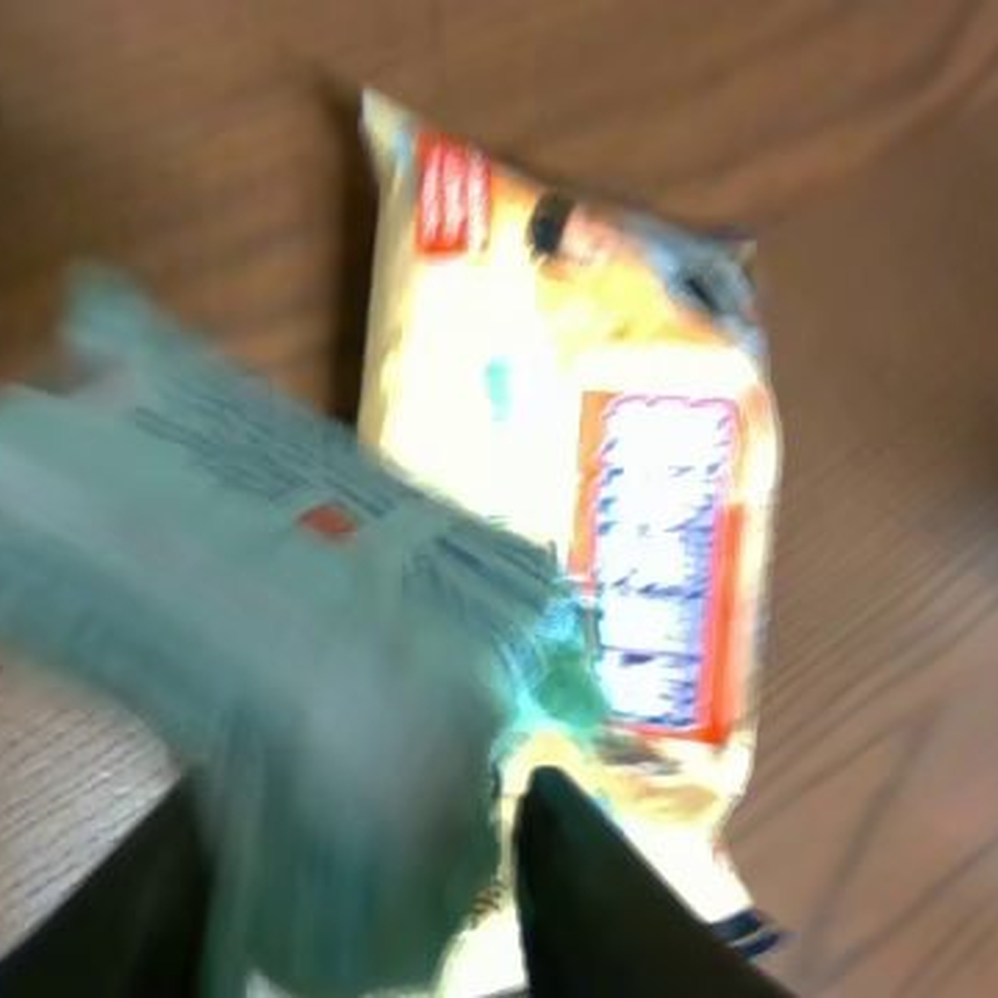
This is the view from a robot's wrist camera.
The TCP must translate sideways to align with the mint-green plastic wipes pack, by 21 mm left.
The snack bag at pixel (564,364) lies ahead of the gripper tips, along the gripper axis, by 133 mm.
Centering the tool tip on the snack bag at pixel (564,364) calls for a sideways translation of 47 mm right.
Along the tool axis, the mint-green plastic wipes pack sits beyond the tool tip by 10 mm.
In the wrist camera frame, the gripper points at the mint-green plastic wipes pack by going up.
